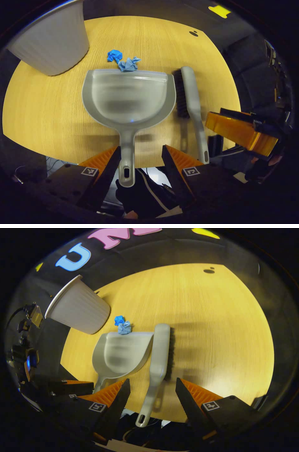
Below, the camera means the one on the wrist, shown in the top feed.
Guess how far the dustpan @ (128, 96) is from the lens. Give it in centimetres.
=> 21.7
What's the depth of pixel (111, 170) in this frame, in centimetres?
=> 9.0
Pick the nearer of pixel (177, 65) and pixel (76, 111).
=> pixel (76, 111)
